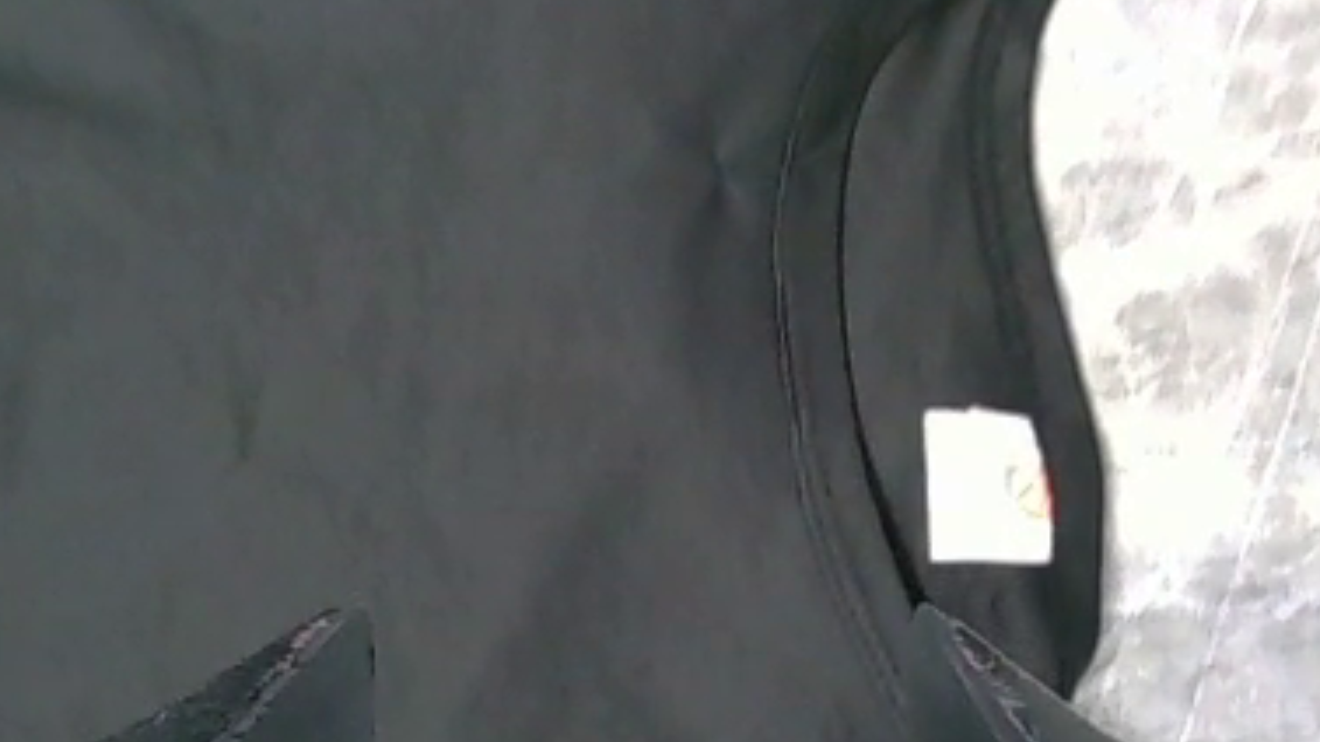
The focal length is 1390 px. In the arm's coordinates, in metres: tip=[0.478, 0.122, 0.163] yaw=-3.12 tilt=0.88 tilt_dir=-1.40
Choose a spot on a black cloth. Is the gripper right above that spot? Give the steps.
Black cloth: pixel (208, 141)
Spot straight below the gripper: (787, 554)
Error right in the image ≈ -0.131 m
Error up in the image ≈ 0.092 m
Image right, in the arm's axes = (cos(yaw), sin(yaw)) = (cos(-3.12), sin(-3.12)) = (-1.000, -0.022)
Image up, in the arm's axes = (-sin(yaw), cos(yaw)) = (0.022, -1.000)
Move = error right × image right + error up × image up = -0.131 × (-1.000, -0.022) + 0.092 × (0.022, -1.000) = (0.133, -0.089) m
Target = tip + move = (0.478, 0.122) + (0.133, -0.089) = (0.611, 0.033) m
Distance to move = √(0.133² + (-0.089)²) = 0.160 m
Lined up (within 0.02 m)? 0.160 ≥ 0.02, so no
